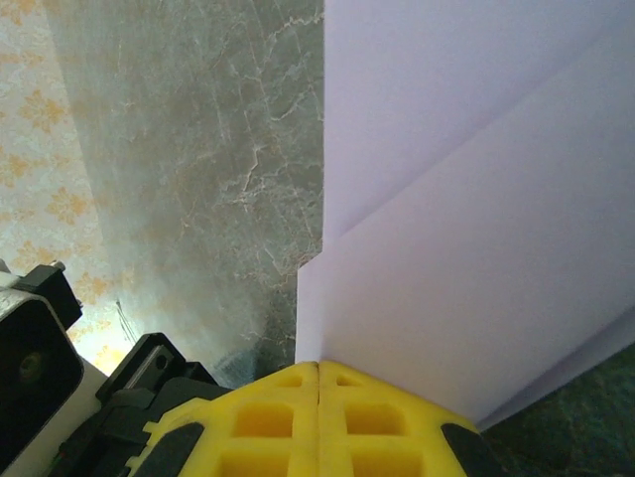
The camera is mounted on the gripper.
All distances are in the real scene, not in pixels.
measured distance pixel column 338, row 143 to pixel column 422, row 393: 0.06 m
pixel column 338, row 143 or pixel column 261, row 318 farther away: pixel column 261, row 318
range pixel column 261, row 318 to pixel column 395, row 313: 0.09 m
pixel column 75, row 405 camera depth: 0.14 m
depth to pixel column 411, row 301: 0.07 m
